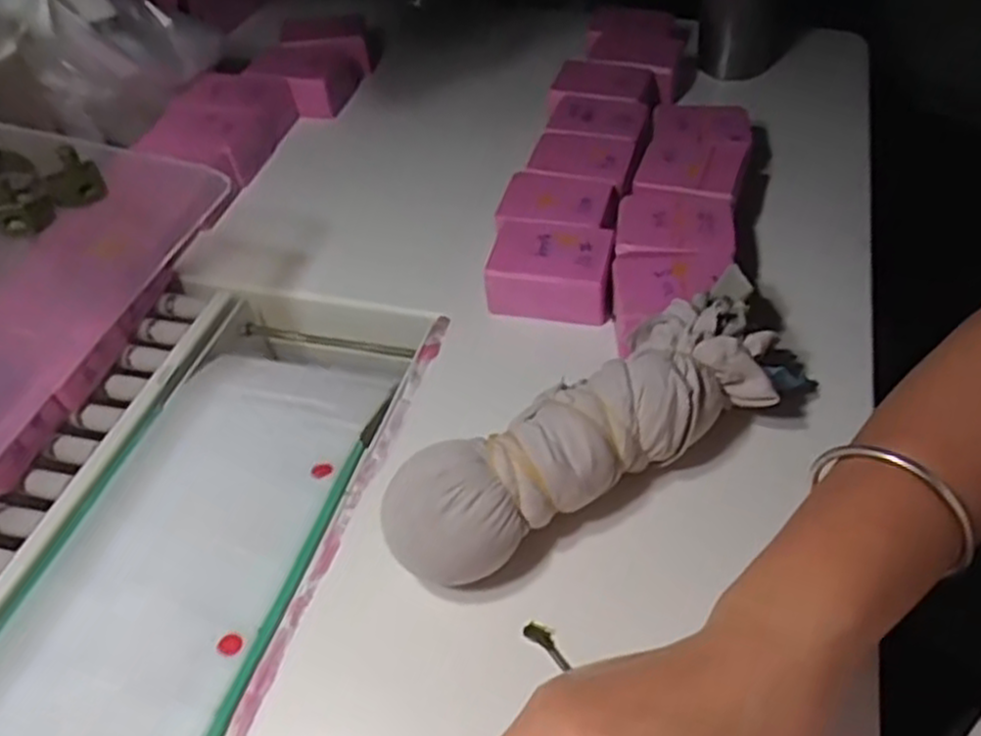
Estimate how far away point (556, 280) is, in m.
0.458
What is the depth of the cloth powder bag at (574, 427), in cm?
38.9
